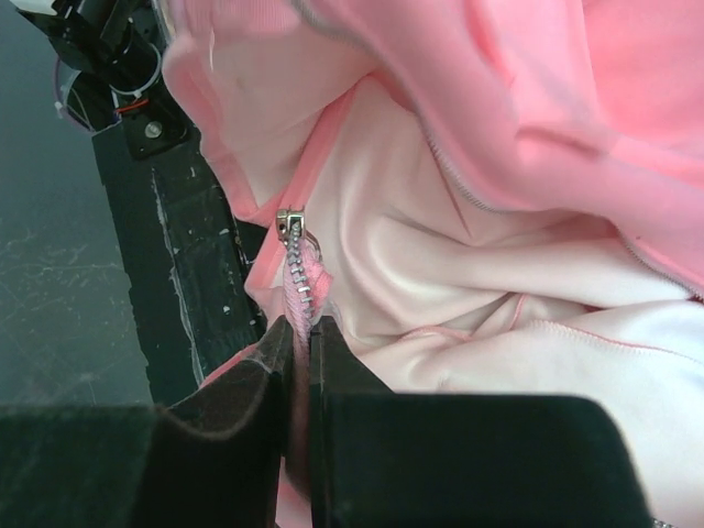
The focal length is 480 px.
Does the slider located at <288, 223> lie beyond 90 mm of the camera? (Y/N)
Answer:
Y.
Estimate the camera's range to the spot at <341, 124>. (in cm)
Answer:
The depth is 40.2 cm.
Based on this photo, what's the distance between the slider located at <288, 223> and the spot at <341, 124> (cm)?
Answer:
That's roughly 28.0 cm.
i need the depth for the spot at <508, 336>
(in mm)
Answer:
Depth: 340 mm.
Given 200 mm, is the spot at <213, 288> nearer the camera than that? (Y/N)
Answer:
N.
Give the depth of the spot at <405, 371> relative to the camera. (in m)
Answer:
It's 0.362 m away.
